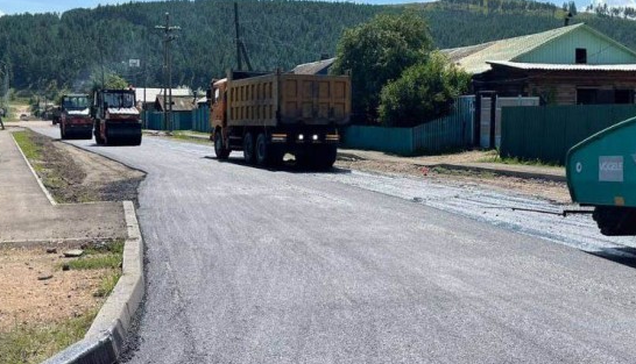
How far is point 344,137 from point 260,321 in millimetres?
33911

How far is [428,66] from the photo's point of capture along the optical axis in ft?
112

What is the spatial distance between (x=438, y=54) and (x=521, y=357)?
111 ft

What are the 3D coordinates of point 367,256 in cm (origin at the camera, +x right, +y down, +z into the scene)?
(59, 90, 976)

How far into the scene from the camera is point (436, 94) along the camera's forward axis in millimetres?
33440

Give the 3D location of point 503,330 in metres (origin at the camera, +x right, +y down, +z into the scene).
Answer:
(1.45, 1.17, 6.35)

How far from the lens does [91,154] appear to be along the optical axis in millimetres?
33715

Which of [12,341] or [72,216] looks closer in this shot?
[12,341]

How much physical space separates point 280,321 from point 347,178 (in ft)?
50.4

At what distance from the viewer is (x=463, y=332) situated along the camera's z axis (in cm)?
632

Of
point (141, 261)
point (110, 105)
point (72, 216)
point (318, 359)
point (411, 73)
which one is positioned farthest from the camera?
point (110, 105)

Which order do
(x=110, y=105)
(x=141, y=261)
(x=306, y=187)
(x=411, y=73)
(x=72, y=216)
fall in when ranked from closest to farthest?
(x=141, y=261) → (x=72, y=216) → (x=306, y=187) → (x=411, y=73) → (x=110, y=105)

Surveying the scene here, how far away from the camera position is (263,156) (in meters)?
25.6

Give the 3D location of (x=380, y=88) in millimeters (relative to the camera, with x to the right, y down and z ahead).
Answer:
(3168, -4737, 41393)

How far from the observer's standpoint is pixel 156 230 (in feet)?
38.8

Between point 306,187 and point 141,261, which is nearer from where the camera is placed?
point 141,261

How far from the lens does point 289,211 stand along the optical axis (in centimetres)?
1414

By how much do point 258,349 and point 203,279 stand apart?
262cm

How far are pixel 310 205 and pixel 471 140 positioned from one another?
18.1m

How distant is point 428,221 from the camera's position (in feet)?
42.4

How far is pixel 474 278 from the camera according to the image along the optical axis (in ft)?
27.6

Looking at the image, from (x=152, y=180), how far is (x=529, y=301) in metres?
14.1
